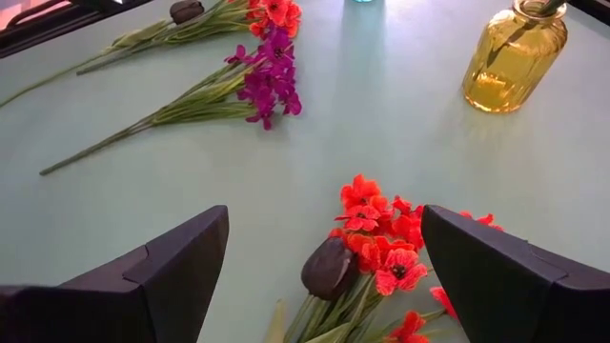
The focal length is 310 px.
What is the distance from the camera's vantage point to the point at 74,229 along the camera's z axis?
0.999 feet

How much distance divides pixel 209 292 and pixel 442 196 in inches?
9.20

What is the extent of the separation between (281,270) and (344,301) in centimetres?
5.9

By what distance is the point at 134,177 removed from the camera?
0.33 meters

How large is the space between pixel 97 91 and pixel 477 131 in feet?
1.49

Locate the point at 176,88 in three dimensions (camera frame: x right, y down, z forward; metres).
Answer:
(-0.159, -0.101, 0.385)

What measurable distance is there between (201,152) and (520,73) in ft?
1.01

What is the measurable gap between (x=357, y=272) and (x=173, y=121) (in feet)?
0.86

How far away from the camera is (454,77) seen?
0.33m

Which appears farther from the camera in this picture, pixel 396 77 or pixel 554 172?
pixel 396 77

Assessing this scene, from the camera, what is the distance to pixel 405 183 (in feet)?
0.92

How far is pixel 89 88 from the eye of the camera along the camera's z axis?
40.8 centimetres

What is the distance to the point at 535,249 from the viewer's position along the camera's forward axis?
74 mm

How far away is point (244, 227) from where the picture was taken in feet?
0.92

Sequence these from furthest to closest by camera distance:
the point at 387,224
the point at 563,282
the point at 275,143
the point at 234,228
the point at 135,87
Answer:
the point at 135,87 → the point at 275,143 → the point at 234,228 → the point at 387,224 → the point at 563,282

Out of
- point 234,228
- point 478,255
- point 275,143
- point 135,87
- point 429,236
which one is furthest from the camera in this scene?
point 135,87

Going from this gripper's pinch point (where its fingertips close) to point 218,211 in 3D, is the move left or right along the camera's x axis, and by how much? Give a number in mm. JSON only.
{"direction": "left", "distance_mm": 37}

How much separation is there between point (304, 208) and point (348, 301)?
91 mm

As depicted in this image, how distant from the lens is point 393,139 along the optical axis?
305 mm

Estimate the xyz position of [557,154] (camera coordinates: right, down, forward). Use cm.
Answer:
(22.5, -1.3, 27.3)

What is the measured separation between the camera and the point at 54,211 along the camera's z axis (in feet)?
1.04

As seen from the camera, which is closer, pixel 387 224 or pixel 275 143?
pixel 387 224

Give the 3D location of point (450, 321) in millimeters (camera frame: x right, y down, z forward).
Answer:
(105, 109, 220)

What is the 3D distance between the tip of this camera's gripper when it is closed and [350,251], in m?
0.12

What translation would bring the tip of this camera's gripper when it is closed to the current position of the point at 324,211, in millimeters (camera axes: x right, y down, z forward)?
(7, 19, 168)

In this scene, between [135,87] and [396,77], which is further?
[135,87]

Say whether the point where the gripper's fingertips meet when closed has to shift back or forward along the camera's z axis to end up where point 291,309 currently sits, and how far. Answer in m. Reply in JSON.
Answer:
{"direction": "forward", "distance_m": 0.132}
